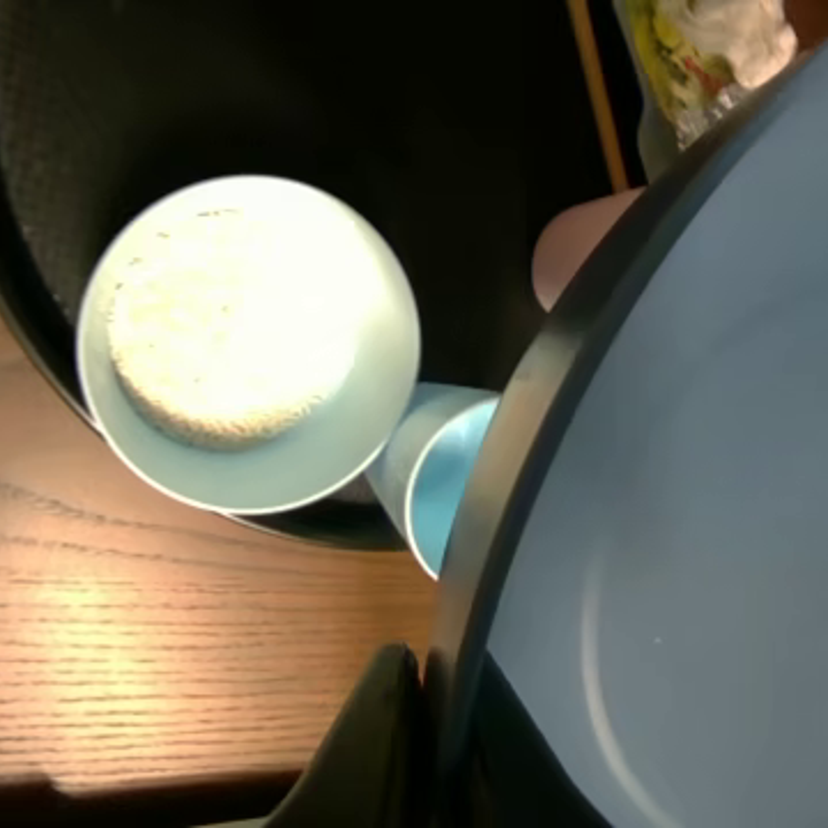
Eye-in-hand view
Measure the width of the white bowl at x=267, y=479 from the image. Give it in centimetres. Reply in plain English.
Around 11.9 centimeters across.
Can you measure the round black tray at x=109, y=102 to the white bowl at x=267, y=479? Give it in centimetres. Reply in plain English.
I get 14.9 centimeters.
